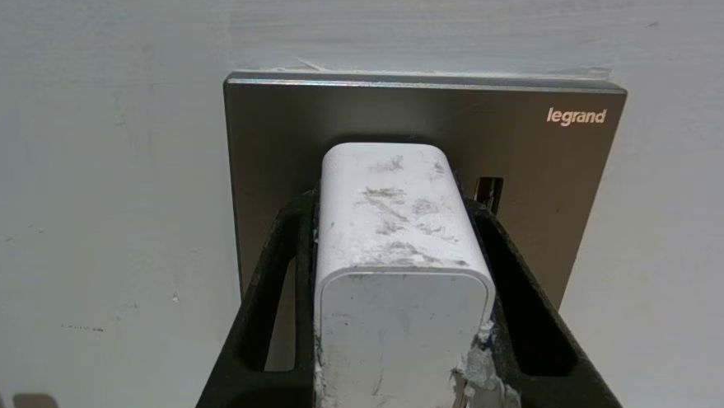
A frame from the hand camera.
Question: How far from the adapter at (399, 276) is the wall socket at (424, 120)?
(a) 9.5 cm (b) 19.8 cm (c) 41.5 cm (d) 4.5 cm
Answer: (d) 4.5 cm

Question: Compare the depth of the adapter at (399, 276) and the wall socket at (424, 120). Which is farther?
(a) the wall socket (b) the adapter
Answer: (a) the wall socket

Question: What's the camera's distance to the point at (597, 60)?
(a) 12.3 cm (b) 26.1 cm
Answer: (a) 12.3 cm

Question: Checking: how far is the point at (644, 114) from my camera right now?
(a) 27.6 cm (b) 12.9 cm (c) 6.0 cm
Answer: (b) 12.9 cm

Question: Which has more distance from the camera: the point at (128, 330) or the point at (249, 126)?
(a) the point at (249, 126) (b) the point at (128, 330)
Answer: (b) the point at (128, 330)

